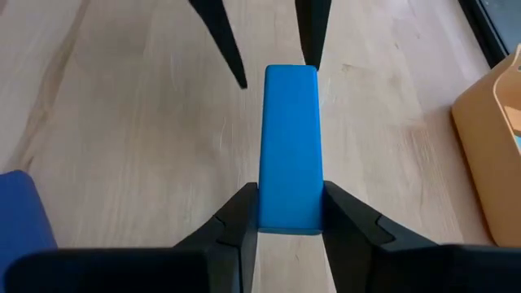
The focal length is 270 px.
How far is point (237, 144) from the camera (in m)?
0.200
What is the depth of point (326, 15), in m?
0.137
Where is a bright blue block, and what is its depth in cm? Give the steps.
Location: (290, 176)
Opposite edges: (261, 149), (320, 149)
Span in the image = 320 - 261 = 59 px
Physical span ≈ 2.3 cm
Depth = focal length · physical span / span in the image = 270 · 2.3 / 59 = 10.5 cm
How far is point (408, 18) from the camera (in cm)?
35.7
